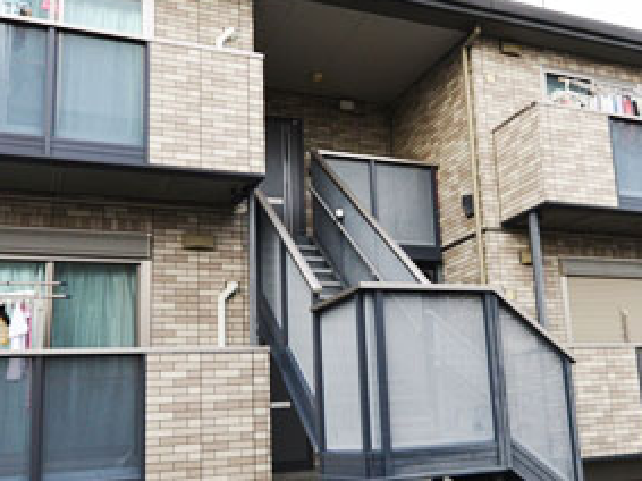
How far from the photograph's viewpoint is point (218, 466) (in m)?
7.59

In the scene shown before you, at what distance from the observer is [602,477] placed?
1022cm

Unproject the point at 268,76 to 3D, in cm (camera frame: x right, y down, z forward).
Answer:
(-77, -263, 1253)

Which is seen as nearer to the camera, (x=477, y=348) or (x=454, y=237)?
(x=477, y=348)

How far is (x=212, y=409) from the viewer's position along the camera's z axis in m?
7.67

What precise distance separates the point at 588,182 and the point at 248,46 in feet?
16.1

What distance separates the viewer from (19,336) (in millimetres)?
7980

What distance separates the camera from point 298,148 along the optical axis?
12.3m

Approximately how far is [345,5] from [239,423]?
19.2 feet

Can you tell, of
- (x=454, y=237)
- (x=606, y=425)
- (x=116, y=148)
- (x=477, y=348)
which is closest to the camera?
(x=477, y=348)

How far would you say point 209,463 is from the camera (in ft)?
24.8

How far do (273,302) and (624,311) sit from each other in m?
5.87

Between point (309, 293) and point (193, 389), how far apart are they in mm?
1440

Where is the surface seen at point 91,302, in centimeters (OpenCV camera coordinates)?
(-242, 68, 867)

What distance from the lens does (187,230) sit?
9.10 meters

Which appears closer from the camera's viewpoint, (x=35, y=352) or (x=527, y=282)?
(x=35, y=352)

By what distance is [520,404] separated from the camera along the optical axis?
6811 millimetres

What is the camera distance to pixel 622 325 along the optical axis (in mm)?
11372

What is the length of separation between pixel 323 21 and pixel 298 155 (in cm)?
216

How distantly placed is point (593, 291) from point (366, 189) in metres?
3.80

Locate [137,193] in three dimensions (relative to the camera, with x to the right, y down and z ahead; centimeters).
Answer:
(-198, -51, 885)

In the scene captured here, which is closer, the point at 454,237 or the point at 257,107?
the point at 257,107

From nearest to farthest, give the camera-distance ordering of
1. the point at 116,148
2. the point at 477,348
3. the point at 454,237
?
1. the point at 477,348
2. the point at 116,148
3. the point at 454,237
